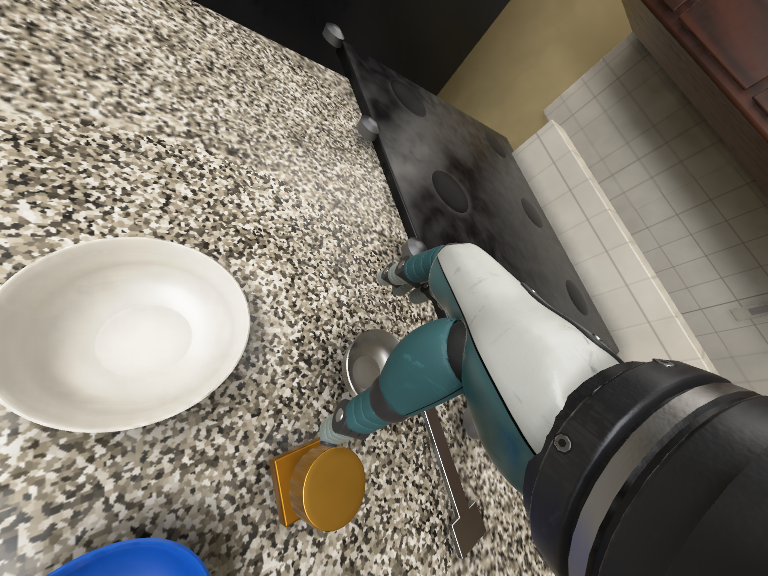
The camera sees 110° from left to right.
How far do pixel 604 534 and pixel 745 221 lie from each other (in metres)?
2.044

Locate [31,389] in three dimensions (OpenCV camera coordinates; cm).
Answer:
(-21.7, 6.2, 16.7)

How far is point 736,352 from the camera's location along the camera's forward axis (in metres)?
1.288

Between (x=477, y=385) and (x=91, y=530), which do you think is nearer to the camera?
(x=477, y=385)

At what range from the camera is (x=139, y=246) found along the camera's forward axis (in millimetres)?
217

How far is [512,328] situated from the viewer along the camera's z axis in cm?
7.9

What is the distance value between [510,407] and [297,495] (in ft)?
0.619

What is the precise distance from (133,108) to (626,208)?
2103 mm

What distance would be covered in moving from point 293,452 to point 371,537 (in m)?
0.128

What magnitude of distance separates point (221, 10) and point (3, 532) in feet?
5.292

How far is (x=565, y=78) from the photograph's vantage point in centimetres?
175.8

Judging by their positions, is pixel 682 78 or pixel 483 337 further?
pixel 682 78

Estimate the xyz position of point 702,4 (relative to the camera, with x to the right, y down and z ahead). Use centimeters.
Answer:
(110.4, -98.3, 94.1)

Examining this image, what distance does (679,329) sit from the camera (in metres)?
0.758

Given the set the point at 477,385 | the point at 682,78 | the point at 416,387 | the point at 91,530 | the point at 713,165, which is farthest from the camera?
the point at 713,165

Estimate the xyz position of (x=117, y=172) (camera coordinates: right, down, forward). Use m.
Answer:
(-0.268, -0.116, 0.273)

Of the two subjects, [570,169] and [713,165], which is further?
[713,165]

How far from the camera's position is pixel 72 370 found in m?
0.193

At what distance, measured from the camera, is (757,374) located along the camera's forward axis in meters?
1.246

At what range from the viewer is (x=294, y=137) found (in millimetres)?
438

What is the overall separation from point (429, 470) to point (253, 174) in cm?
44.5

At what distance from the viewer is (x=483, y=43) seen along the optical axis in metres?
2.162

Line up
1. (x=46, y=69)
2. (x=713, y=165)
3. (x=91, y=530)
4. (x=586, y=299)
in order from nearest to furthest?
1. (x=91, y=530)
2. (x=46, y=69)
3. (x=586, y=299)
4. (x=713, y=165)
